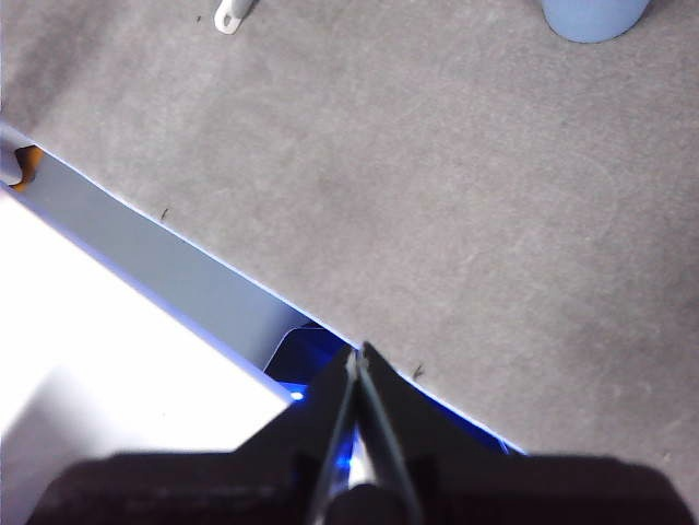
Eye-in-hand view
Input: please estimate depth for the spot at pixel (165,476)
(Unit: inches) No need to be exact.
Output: 2 inches.
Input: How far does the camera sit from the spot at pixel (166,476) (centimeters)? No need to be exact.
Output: 5 centimeters.
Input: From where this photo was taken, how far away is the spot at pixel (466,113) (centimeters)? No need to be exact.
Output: 30 centimeters.
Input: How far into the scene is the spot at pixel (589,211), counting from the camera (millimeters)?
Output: 272 millimeters.
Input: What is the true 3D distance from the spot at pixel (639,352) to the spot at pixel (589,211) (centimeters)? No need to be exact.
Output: 8 centimeters.
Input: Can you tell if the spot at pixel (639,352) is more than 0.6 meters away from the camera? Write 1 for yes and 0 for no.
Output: 0
